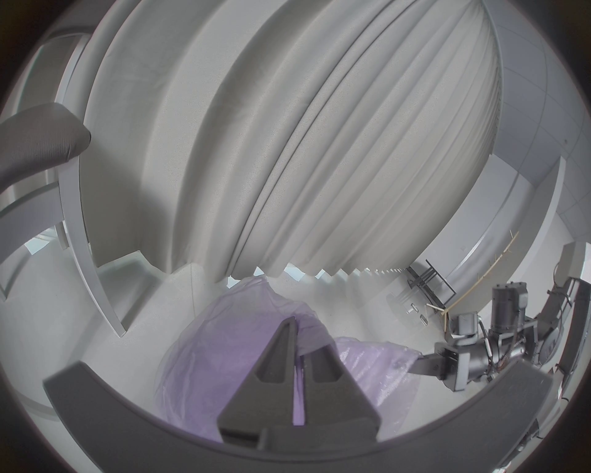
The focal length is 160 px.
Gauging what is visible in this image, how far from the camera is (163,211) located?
318mm

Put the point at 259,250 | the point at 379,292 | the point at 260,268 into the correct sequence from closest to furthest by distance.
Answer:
the point at 259,250 → the point at 260,268 → the point at 379,292

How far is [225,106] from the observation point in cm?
24.4

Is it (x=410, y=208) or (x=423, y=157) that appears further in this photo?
(x=410, y=208)

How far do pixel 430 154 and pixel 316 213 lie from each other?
2.174 ft

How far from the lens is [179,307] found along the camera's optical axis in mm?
391

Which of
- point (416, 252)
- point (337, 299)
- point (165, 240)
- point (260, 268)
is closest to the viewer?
point (165, 240)

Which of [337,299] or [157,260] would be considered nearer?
[157,260]

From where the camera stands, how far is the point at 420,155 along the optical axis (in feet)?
1.881

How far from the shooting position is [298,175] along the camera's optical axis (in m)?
0.389

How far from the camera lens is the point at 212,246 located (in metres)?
0.450

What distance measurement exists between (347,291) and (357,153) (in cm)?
81.0

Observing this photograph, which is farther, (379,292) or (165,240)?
(379,292)

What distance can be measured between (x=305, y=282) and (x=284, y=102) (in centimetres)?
75.7

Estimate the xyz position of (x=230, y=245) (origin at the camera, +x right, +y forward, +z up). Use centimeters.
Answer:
(-18.7, 44.3, -2.2)

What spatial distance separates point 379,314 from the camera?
941mm

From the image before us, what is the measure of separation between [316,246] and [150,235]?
2.072ft

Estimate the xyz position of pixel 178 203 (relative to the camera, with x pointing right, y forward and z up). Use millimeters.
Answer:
(-264, 309, 77)

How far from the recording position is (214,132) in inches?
10.69

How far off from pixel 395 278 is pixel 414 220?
930 mm

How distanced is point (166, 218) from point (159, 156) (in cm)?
14.6

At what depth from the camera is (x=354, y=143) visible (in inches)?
16.23

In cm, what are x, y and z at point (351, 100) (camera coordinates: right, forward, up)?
(13.5, 29.7, 32.7)
